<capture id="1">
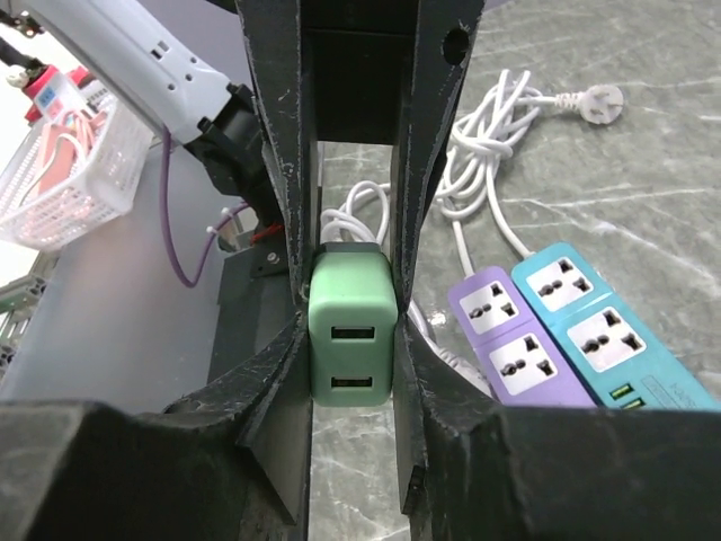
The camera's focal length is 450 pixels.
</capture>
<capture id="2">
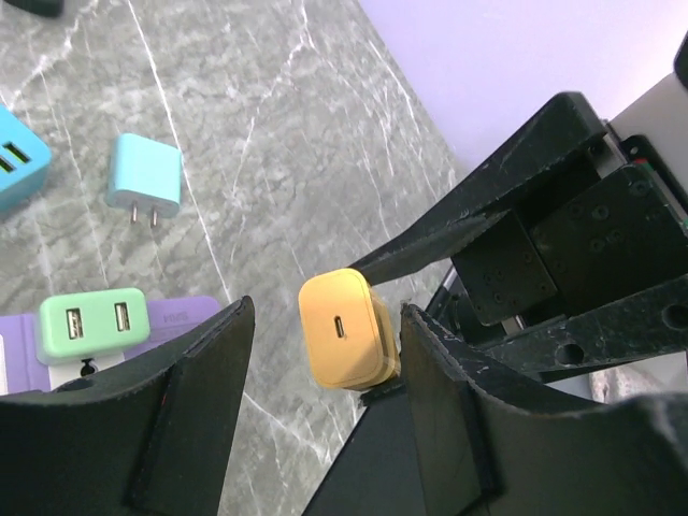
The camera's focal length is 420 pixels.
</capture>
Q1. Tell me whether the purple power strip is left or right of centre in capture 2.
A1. left

